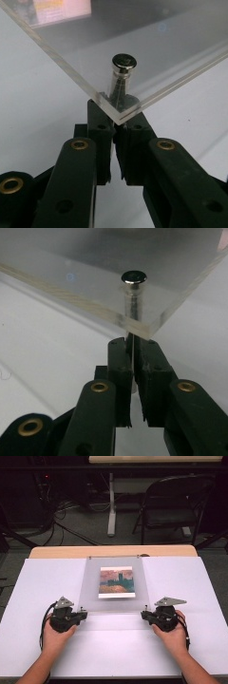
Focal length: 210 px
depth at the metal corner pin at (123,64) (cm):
9
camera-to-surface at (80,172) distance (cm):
6
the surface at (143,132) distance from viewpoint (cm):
8
